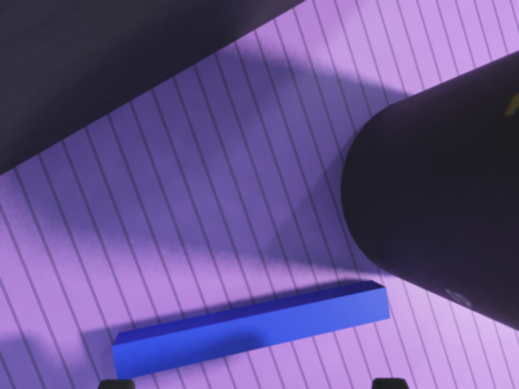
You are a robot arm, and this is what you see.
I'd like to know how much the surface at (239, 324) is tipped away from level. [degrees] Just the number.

0

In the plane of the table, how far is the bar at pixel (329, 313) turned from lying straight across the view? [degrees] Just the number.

9

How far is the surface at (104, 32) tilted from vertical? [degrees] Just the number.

0

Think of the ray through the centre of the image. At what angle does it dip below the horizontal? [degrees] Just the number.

80

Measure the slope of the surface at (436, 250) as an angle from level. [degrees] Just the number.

90

